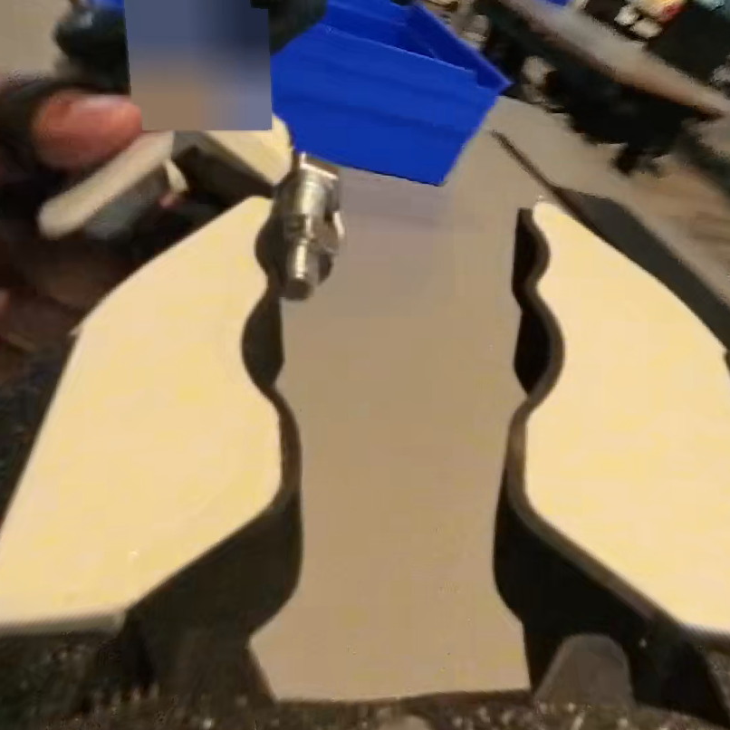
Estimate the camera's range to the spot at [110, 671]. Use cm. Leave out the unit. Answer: 6.8
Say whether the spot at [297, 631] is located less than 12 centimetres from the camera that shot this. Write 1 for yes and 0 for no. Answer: 0
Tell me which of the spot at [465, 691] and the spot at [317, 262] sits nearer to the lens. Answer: spot at [317, 262]
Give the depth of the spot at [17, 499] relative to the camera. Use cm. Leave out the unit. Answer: 7.5
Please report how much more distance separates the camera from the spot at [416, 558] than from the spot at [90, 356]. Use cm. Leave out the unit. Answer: 19.8
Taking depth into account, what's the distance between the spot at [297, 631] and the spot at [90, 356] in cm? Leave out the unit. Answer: 17.9
